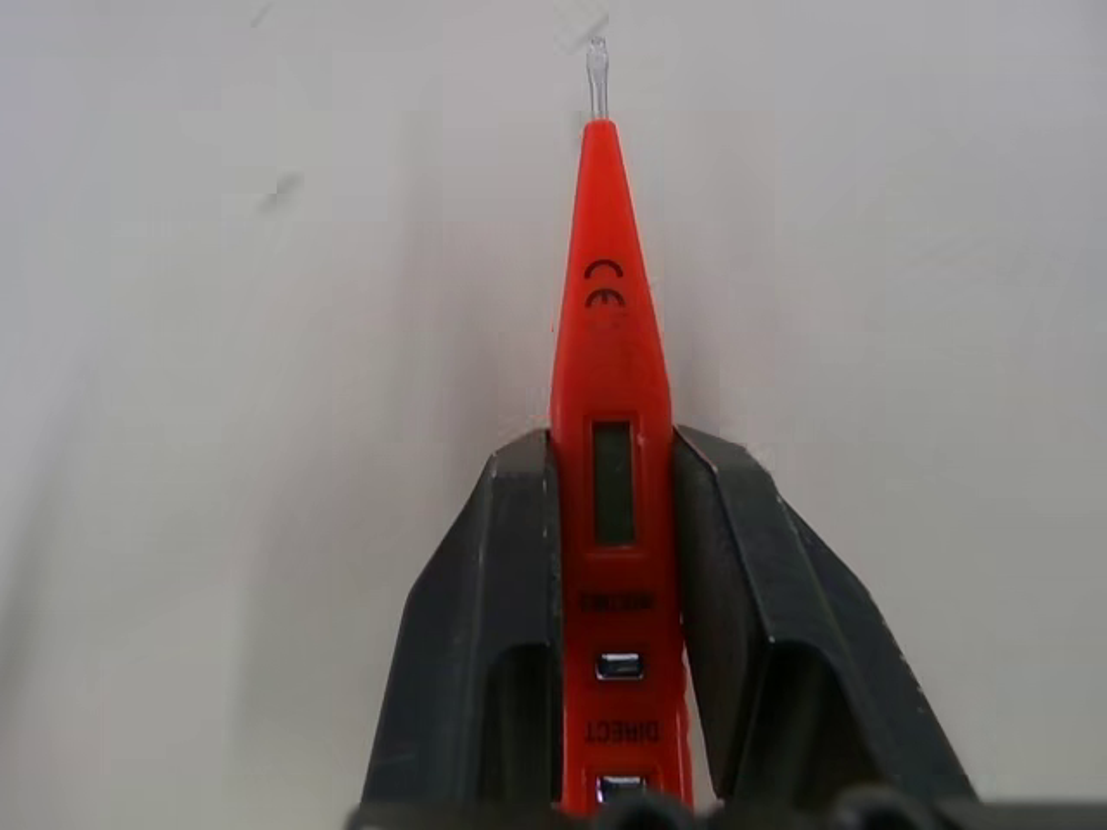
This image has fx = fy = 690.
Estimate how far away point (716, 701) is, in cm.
7.0
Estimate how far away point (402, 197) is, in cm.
13.2
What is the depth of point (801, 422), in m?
0.109
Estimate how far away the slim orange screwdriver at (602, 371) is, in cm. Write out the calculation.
True span ≈ 8.9 cm
Edge pixels: (588, 122), (625, 778)
Span in pixels = √((625 - 588)² + (778 - 122)²) = 657 px
Depth = focal length · true span / span in pixels = 690 · 8.9 / 657 = 9.3 cm
